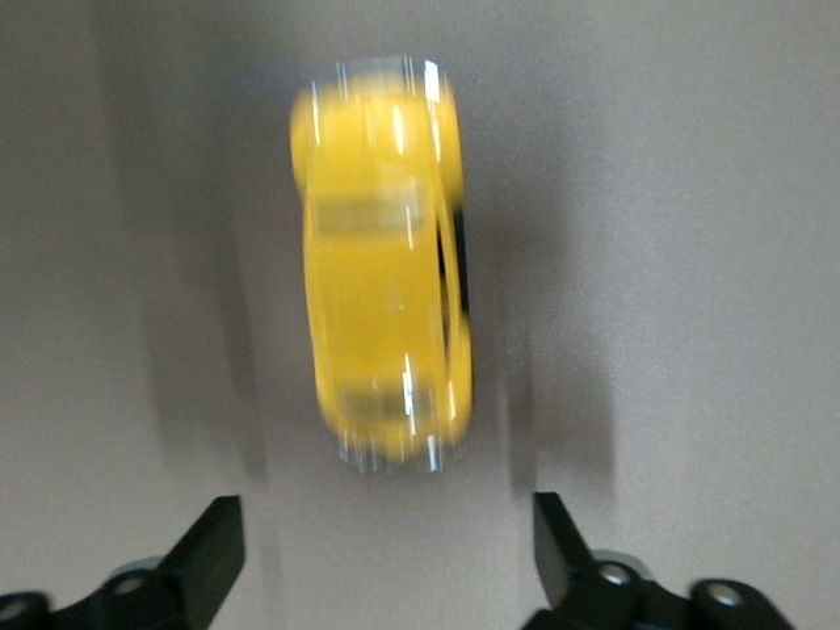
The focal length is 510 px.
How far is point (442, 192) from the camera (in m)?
0.12
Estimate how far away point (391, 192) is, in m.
0.11
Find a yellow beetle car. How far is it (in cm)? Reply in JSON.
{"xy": [374, 130], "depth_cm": 11.1}
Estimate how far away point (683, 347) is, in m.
0.15
